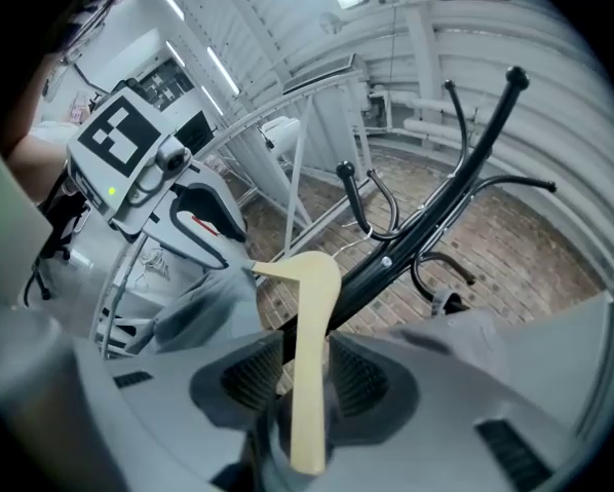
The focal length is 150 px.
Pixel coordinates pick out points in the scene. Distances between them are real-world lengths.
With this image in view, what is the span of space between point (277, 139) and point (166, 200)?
2.340 ft

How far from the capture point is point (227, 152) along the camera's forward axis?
1.14 metres

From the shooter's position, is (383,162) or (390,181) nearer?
(390,181)

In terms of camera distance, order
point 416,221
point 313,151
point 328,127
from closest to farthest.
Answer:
point 416,221 < point 328,127 < point 313,151

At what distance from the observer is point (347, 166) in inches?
6.47

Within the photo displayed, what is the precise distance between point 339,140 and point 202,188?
867 millimetres

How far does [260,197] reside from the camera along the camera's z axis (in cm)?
148.7

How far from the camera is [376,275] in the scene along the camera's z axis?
18.7 centimetres

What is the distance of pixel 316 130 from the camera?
83.7 cm

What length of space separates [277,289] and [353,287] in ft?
2.29

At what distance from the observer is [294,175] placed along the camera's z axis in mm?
610

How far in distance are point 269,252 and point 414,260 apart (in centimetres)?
93.4

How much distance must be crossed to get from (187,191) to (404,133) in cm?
143.2

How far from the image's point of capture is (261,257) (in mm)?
1031

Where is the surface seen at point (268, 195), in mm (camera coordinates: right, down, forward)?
(-329, -433, 1280)

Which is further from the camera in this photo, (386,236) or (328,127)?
(328,127)

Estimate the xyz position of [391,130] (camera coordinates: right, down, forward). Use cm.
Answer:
(68.0, -93.5, 100.2)

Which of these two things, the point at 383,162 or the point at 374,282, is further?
the point at 383,162

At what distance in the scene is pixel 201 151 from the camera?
385 mm

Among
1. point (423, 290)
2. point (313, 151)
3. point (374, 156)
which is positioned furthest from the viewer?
point (374, 156)

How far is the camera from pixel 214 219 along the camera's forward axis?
187mm

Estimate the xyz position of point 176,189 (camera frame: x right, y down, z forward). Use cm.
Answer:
(-13.8, -6.1, 13.0)

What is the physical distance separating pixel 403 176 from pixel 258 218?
46.50 inches
